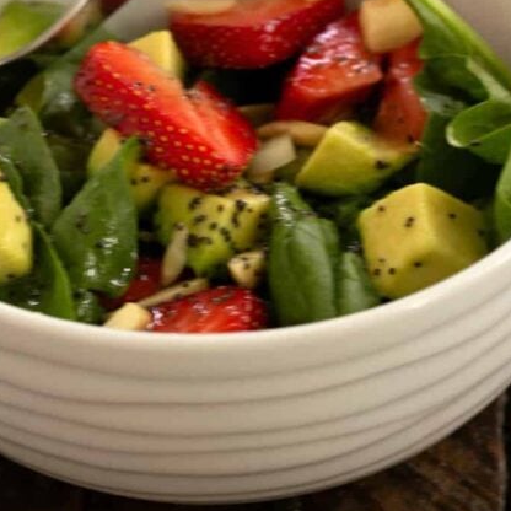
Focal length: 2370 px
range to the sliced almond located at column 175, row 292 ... 44.3 cm
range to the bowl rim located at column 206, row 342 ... 39.1 cm
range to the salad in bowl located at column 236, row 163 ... 45.6 cm
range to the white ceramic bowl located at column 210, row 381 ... 39.5 cm
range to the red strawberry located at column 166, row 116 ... 45.7 cm
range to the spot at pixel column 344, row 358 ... 39.6 cm
